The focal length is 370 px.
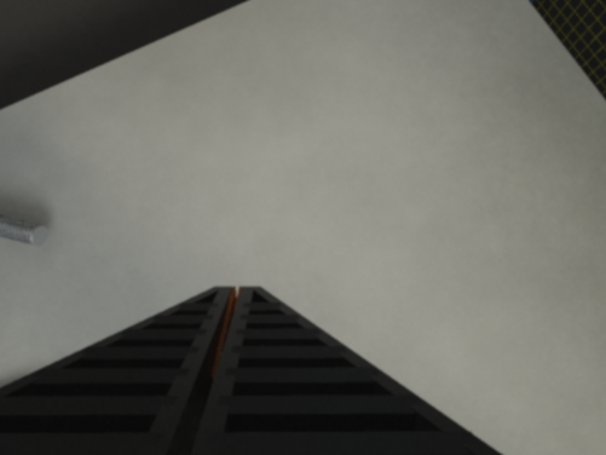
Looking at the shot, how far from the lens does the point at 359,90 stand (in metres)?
0.217

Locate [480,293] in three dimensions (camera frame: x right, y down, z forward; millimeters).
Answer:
(87, 32, 187)

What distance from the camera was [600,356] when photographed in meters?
0.178

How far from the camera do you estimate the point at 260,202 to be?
0.203 m

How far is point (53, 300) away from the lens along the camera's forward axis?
0.638ft

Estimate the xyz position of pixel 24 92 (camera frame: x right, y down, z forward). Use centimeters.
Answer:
(-42.3, -20.5, 52.9)

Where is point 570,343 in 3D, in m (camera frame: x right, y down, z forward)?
(0.124, 0.054, 0.180)

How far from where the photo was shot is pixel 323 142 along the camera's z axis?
0.210m

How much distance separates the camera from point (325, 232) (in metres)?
0.197

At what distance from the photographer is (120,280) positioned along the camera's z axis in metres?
0.196

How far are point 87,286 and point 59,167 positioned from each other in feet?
0.252

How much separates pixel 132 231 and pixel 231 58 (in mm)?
122

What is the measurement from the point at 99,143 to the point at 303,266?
0.477 feet

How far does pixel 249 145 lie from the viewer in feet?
0.694

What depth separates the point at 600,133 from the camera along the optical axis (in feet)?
0.669
